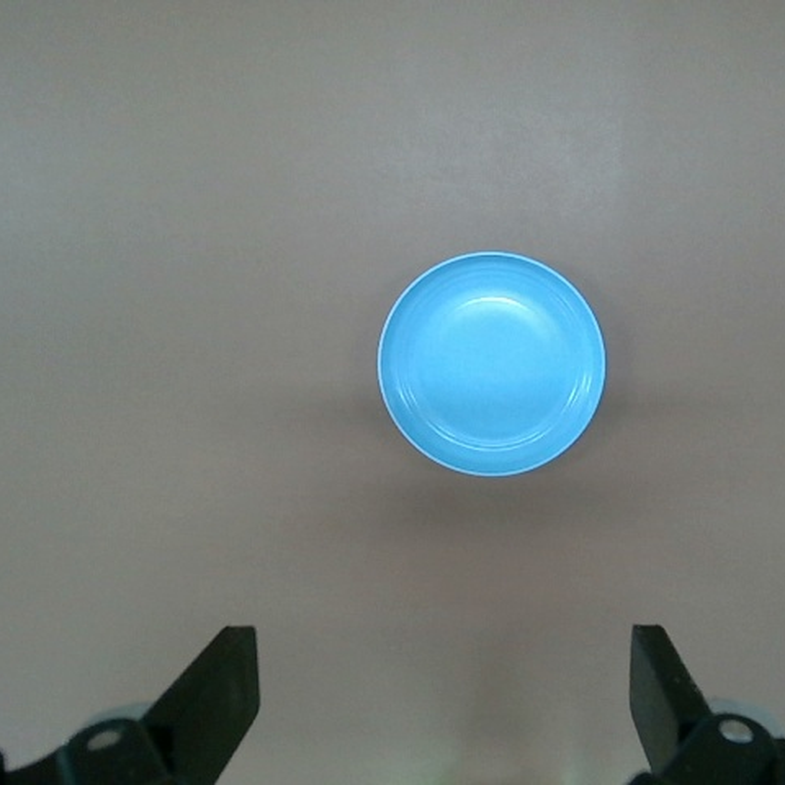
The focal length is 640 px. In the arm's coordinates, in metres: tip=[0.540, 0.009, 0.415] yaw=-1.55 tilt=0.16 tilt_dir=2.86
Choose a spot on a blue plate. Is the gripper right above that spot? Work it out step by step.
Blue plate: pixel (489, 344)
Going straight down, the gripper lands at: (495, 358)
Offset right in the image ≈ -0.005 m
Offset up in the image ≈ 0.013 m
Image right, in the arm's axes = (cos(yaw), sin(yaw)) = (cos(-1.55), sin(-1.55)) = (0.021, -1.000)
Image up, in the arm's axes = (-sin(yaw), cos(yaw)) = (1.000, 0.021)
Move = offset right · image right + offset up · image up = -0.005 · (0.021, -1.000) + 0.013 · (1.000, 0.021) = (0.013, 0.005) m
Target = tip + move = (0.540, 0.009) + (0.013, 0.005) = (0.553, 0.014) m
Distance to move = √(0.013² + 0.005²) = 0.014 m
Lined up (within 0.02 m)? 0.014 < 0.02, so yes
